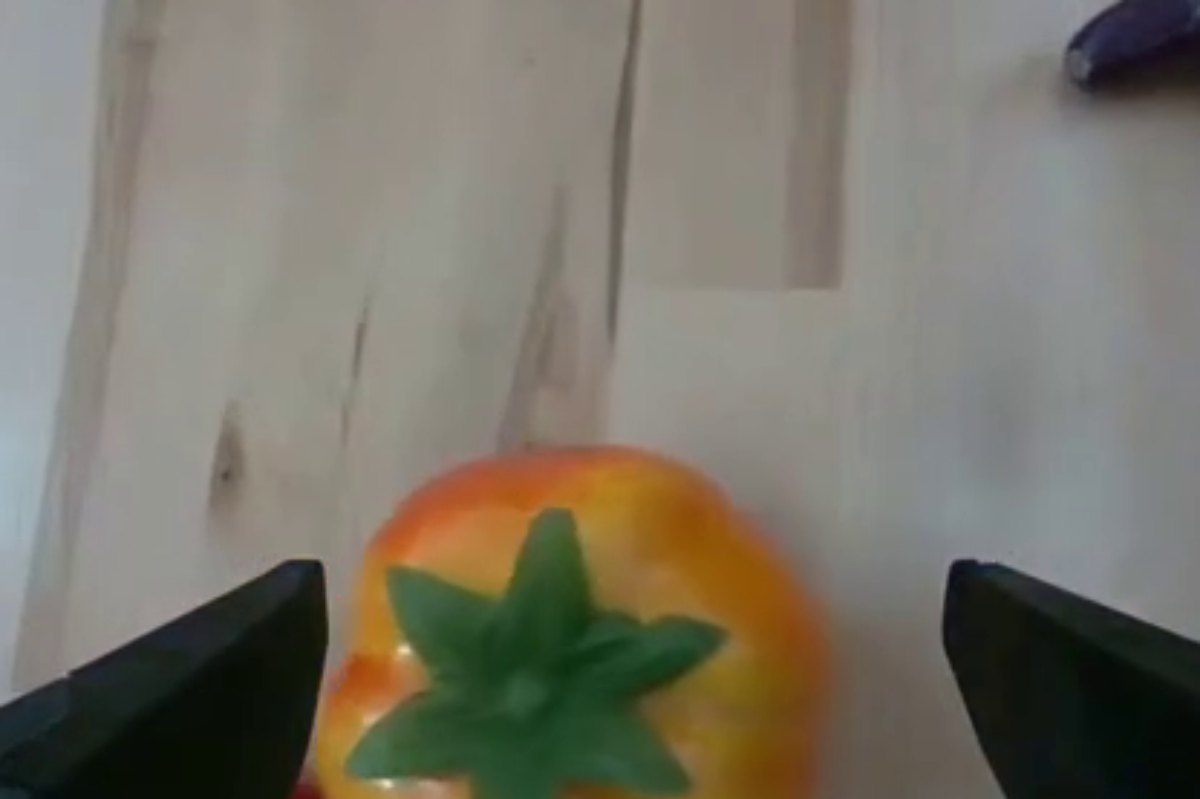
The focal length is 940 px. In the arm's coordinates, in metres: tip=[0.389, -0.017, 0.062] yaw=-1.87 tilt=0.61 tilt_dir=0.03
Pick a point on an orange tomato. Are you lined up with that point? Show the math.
Orange tomato: at (566, 687)
Where the gripper would land if lowered straight down: (654, 602)
Error right in the picture ≈ -0.010 m
Error up in the picture ≈ -0.011 m
Picture right, in the arm's axes = (cos(yaw), sin(yaw)) = (cos(-1.87), sin(-1.87)) = (-0.295, -0.956)
Picture up, in the arm's axes = (-sin(yaw), cos(yaw)) = (0.956, -0.295)
Move = error right × picture right + error up × picture up = -0.010 × (-0.295, -0.956) + (-0.011) × (0.956, -0.295) = (-0.008, 0.013) m
Target = tip + move = (0.389, -0.017) + (-0.008, 0.013) = (0.381, -0.004) m
Distance to move = √((-0.008)² + 0.013²) = 0.015 m
Lined up (within 0.02 m)? 0.015 < 0.02, so yes
